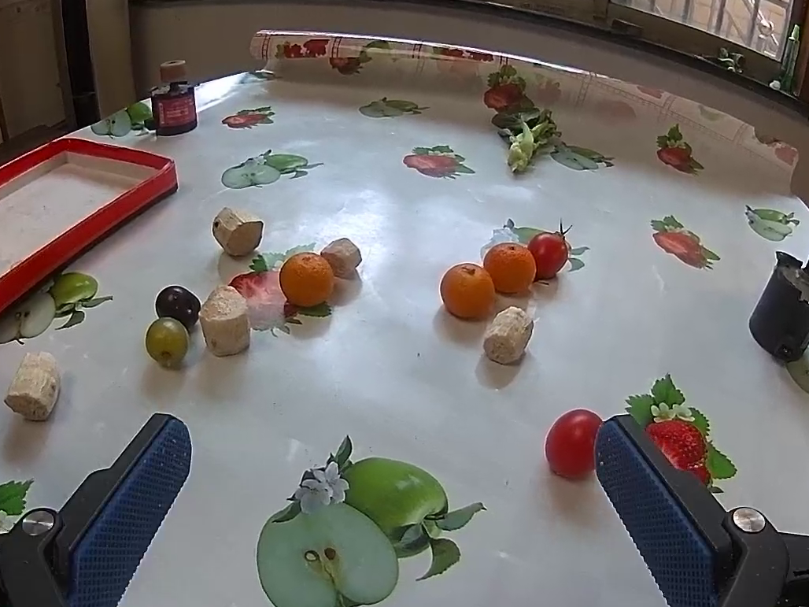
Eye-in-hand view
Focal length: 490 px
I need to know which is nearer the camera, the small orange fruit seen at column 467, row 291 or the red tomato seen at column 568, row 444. The red tomato.
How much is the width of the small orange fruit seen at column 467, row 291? Approx. 1.3 inches.
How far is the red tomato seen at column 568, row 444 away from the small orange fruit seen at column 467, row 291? Approx. 4.7 inches.
